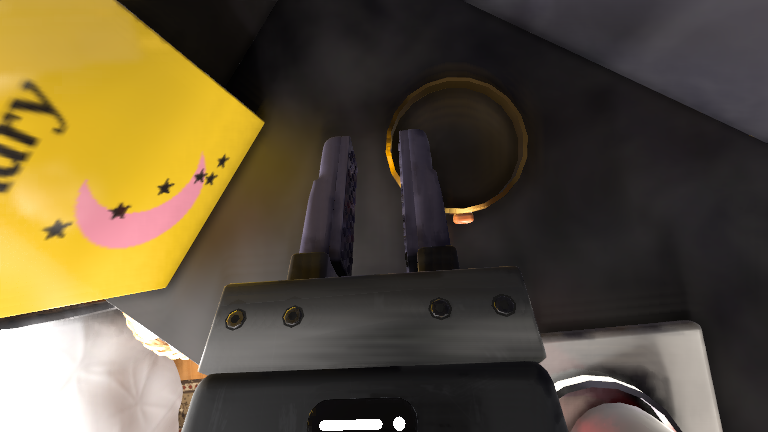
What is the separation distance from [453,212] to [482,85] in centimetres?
6.2

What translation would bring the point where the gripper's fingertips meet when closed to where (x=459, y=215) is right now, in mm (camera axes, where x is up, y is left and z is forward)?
(-27, -38, 18)

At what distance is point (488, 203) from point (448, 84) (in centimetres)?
6.2

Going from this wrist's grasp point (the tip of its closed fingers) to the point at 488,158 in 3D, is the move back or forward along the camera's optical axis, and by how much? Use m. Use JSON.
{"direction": "forward", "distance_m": 0.026}

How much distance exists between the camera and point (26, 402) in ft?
2.47

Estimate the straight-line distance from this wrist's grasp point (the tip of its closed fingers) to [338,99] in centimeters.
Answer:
5.2

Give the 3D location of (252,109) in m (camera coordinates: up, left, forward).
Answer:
(0.056, 0.069, 0.167)

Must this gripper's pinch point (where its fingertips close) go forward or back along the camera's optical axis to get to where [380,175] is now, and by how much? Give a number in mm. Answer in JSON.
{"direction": "forward", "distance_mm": 30}

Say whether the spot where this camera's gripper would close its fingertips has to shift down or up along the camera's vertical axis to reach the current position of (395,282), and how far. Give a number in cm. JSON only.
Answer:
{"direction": "down", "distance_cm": 4.2}

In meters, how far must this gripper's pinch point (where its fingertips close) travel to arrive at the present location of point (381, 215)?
0.04

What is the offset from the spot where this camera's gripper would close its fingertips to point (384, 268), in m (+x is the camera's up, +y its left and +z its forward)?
(-0.053, -0.003, 0.026)

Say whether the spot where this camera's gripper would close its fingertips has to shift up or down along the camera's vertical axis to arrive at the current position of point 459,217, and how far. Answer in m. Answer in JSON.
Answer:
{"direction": "down", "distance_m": 0.028}

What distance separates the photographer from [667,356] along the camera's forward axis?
132 mm

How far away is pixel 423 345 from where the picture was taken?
6.2 centimetres

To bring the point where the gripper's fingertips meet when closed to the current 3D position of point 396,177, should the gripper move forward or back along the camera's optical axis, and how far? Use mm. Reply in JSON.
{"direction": "forward", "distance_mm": 23}

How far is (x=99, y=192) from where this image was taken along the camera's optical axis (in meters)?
0.10

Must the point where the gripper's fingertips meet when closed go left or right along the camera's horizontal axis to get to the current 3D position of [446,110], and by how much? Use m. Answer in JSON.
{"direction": "right", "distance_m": 0.034}

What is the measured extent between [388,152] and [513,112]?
0.06 metres

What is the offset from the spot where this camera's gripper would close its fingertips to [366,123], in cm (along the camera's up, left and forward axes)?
(2.0, 0.6, 3.3)

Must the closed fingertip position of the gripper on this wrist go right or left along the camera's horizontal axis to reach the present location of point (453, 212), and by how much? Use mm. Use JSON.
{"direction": "right", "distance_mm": 35}
